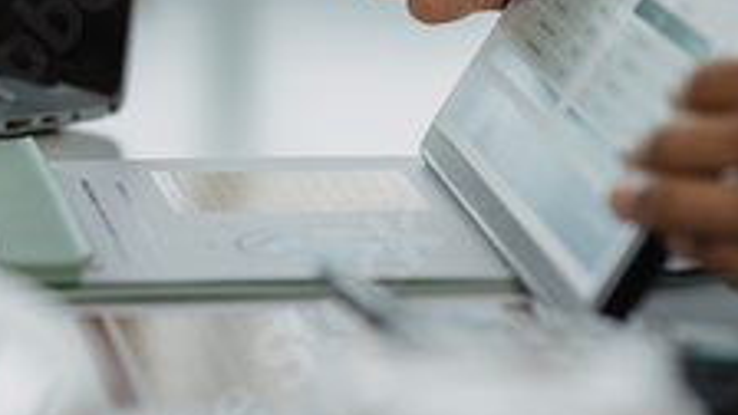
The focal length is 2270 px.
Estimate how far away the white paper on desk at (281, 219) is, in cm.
95.9
